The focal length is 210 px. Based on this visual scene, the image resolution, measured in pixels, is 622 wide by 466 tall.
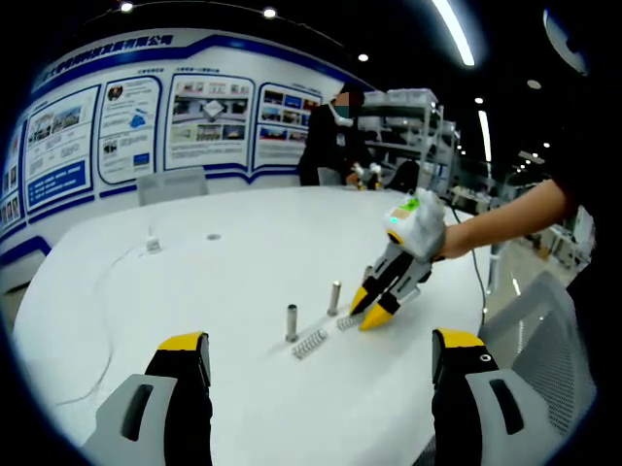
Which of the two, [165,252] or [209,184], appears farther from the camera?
[209,184]

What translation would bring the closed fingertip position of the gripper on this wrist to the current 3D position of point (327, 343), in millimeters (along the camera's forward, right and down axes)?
(132, 10, 81)

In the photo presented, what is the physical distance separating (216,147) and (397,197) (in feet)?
5.98

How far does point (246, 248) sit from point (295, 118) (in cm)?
239.2

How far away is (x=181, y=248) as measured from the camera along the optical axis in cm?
43.1

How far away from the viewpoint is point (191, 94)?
4.559ft

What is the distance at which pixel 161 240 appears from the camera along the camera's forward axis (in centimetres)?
45.1

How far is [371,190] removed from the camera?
1565 mm

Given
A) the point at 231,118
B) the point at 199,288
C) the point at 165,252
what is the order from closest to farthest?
the point at 199,288, the point at 165,252, the point at 231,118

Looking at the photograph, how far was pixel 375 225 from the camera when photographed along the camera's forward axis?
73.0cm

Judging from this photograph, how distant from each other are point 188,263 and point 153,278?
88mm

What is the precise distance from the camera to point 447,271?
0.45 metres

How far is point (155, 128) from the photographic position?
1302 mm

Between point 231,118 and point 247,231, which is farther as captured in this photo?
point 231,118

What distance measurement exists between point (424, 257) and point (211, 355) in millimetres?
294

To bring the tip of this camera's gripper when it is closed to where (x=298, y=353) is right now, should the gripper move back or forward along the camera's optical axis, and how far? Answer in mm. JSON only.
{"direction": "forward", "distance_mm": 111}

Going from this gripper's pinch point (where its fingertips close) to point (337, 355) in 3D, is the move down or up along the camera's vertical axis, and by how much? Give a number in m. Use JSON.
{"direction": "down", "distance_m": 0.091}

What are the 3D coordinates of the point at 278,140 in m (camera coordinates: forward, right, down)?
(2.281, -0.468, -1.193)

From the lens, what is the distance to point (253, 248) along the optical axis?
47.9 centimetres

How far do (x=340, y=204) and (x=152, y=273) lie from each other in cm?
83.4

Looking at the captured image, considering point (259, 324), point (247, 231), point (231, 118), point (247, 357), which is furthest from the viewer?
point (231, 118)

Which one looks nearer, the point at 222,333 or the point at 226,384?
the point at 226,384

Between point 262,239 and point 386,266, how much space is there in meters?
0.34

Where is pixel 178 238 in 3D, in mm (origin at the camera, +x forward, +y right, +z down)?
(475, -382, 1)

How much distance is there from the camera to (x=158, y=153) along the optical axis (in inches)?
56.49

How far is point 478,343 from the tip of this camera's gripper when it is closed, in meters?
0.09

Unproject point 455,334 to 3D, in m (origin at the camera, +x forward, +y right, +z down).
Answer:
(0.084, 0.075, 0.052)
